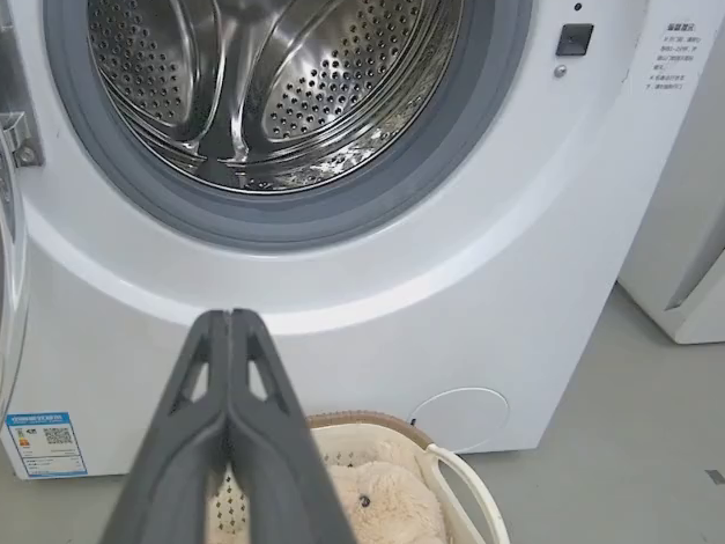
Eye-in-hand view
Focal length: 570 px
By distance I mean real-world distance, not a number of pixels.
point-to-point distance the spot at pixel (538, 10)–the spot at pixel (666, 17): 0.085 meters
camera-to-spot at pixel (712, 418) distance: 0.831 meters
the spot at pixel (600, 495) distance from lens: 0.704 meters
